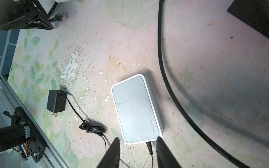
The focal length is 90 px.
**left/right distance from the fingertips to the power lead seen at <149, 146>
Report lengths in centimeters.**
2.3 centimeters to the right

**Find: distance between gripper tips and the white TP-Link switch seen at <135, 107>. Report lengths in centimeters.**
about 7.0 centimeters

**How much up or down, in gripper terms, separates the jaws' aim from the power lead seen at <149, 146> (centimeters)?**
7.2 centimeters down

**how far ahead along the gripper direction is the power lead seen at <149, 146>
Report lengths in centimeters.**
about 4.3 centimeters

